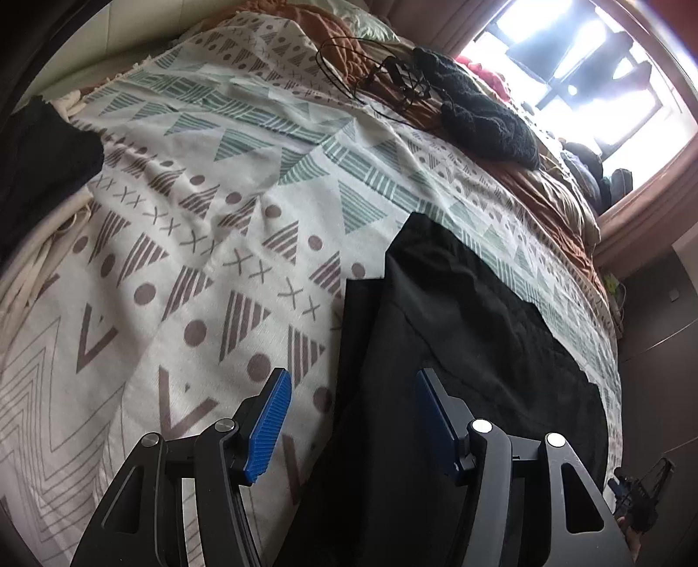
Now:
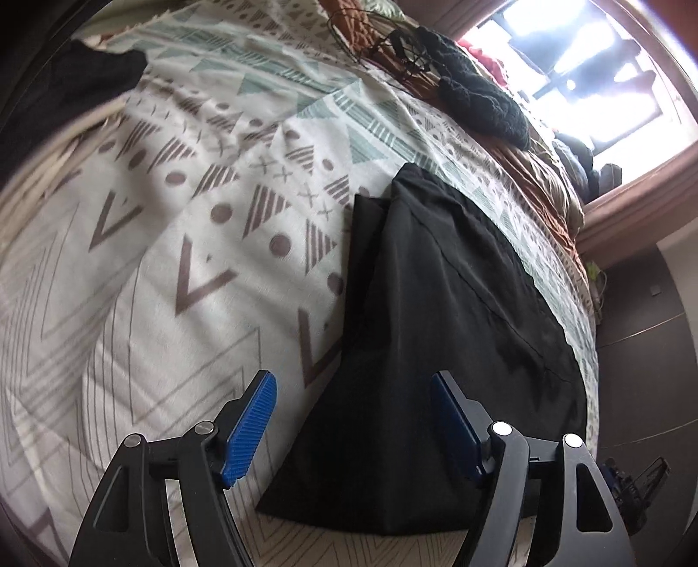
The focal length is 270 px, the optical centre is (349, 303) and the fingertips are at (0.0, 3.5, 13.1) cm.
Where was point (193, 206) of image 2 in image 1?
[165, 330]
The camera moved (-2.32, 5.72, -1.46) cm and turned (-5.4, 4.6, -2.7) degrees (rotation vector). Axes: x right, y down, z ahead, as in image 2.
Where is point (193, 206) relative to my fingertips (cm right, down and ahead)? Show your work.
In image 1: (165, 330)
Lens distortion: too large to triangulate
Depth by eye ≈ 13.7 cm
Right of the camera ≈ -9.5 cm
Down from the camera ≈ -5.9 cm
Offset = (right, down, depth) - fingertips = (-9.5, -5.9, 13.7) - (0.0, 3.5, 13.1) = (-9.5, -9.4, 0.6) cm
If I closed now, would that point be between the fingertips? no
